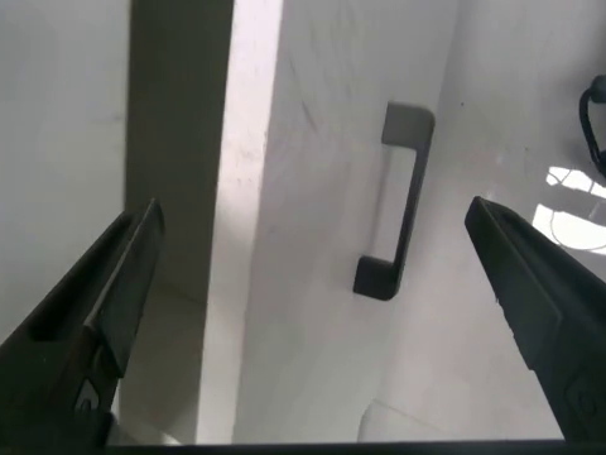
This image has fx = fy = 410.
Q1. Give me the direct distance from point x=453, y=430 to point x=38, y=192. (Unit: cm)
A1. Around 68 cm

Q2. Give me the direct distance from point x=445, y=259 to point x=471, y=418. (Unit: cm)
A2. Around 25 cm

Q3. Give me the direct distance from point x=525, y=134 to point x=39, y=273. (Unit: cm)
A3. Around 58 cm

